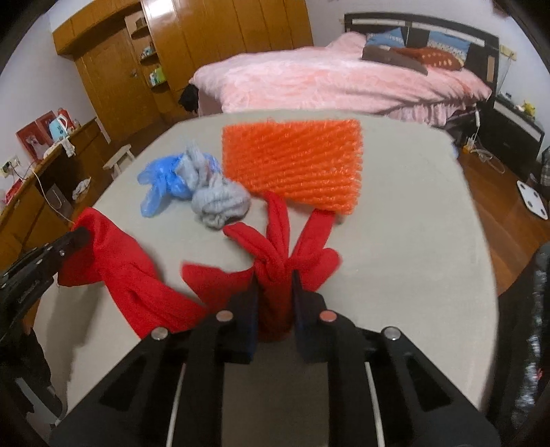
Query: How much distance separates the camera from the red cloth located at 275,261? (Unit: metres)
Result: 0.13 m, roughly.
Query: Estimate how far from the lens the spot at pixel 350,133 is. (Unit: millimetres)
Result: Roughly 130 mm from the viewpoint.
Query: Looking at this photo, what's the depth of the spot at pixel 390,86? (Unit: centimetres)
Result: It's about 52 cm away.
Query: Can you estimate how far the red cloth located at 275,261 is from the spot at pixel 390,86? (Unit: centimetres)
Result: Looks like 74 cm.
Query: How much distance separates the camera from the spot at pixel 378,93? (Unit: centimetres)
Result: Around 51 cm.
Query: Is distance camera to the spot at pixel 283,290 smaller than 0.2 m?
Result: yep
